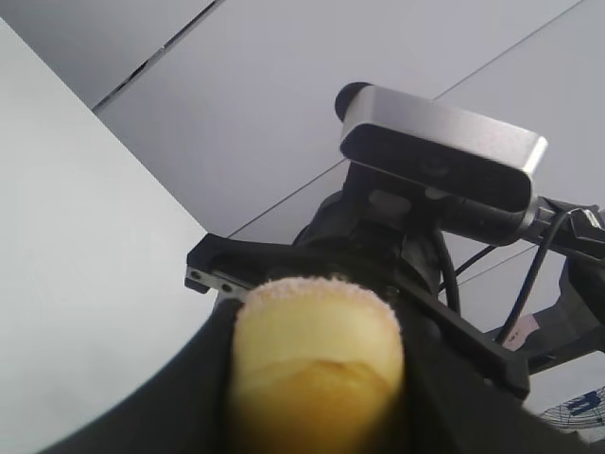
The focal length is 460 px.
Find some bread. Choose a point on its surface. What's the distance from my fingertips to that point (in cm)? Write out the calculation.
Where the fingertips would meet: at (312, 334), depth ≈ 12.0 cm
Bread: at (318, 373), depth ≈ 8.0 cm
Ahead = object depth - fingertip depth = 8.0 - 12.0 = -4.0 cm
Right of the fingertips ≈ 0.0 cm
Down from the fingertips ≈ -0.4 cm
Total distance = sqrt(ahead^2 + right^2 + down^2) = sqrt((-4.0)^2 + 0.0^2 + (-0.4)^2) = 4.0 cm
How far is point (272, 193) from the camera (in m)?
0.92
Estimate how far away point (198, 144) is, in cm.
85.4
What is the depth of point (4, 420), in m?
0.35
